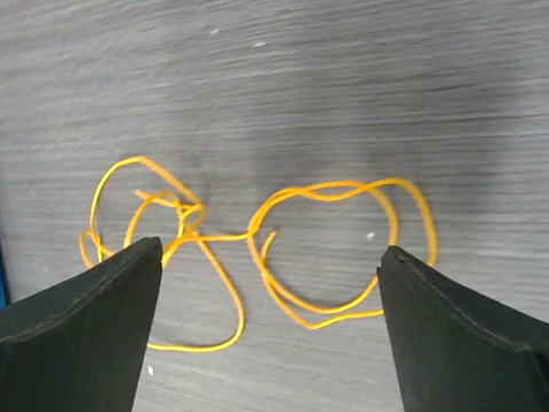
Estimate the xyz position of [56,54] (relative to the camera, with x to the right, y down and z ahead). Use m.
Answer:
(-0.113, -0.079, 0.232)

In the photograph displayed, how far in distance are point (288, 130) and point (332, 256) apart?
5.7cm

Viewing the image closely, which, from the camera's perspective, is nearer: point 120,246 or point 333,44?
point 333,44

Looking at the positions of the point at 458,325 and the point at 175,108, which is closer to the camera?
the point at 458,325

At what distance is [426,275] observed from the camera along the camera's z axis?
0.363 ft

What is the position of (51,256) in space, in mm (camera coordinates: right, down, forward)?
(-142, 32, 287)

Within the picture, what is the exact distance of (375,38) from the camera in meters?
0.161

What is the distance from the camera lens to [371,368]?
20.7 centimetres

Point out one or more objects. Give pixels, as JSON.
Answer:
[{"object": "cables", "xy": [335, 188]}]

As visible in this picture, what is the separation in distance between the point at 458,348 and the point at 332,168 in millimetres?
110

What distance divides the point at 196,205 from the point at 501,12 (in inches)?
5.89

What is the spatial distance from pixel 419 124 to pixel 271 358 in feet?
0.454

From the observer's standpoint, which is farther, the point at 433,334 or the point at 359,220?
the point at 359,220

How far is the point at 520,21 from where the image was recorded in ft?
0.461

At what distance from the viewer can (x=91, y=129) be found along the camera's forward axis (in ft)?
0.777

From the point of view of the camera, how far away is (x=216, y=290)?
0.233 m

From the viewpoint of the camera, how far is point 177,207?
0.225 meters

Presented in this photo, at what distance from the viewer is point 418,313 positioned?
0.347 feet
